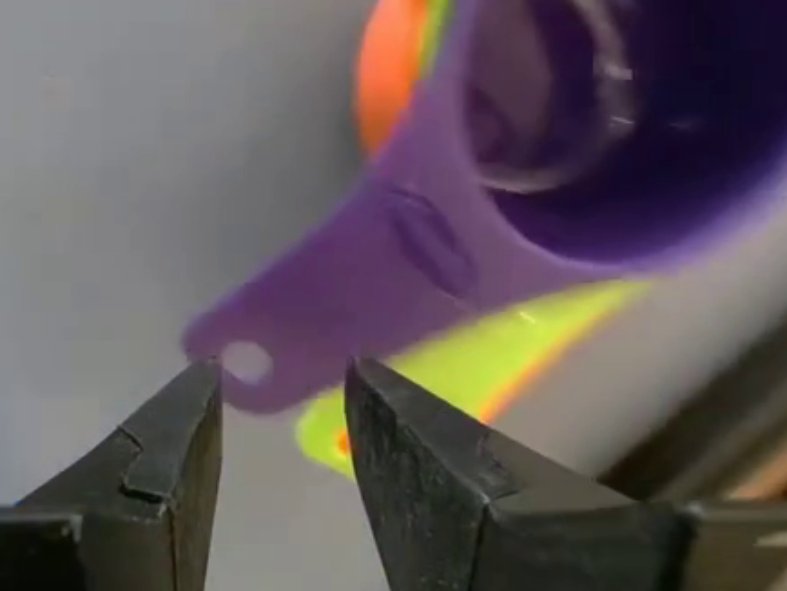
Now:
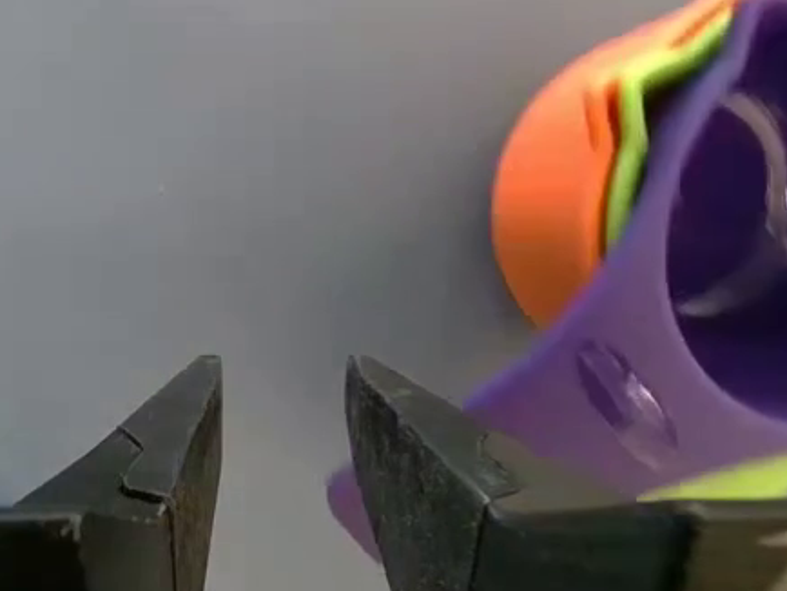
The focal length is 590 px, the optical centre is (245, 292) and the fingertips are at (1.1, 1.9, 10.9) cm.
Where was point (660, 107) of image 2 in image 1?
out of view
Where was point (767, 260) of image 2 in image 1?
[603, 131]
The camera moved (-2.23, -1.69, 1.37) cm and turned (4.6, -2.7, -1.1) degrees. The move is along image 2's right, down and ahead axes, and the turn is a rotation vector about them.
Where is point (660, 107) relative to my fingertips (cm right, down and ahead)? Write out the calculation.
Match in image 1: out of view, so can't triangulate
Depth: about 9.2 cm
Right of the camera = (x - centre x) * depth / focal length = (660 - 245) * 9.2 / 590 = 6.5 cm
Down from the camera = (y - centre y) * depth / focal length = (107 - 292) * 9.2 / 590 = -2.9 cm
From the fingertips = (right, down, depth) - fingertips = (6.5, -2.9, 9.2) - (1.1, 1.9, 10.9) = (5.4, -4.8, -1.7) cm
Between the fingers? no
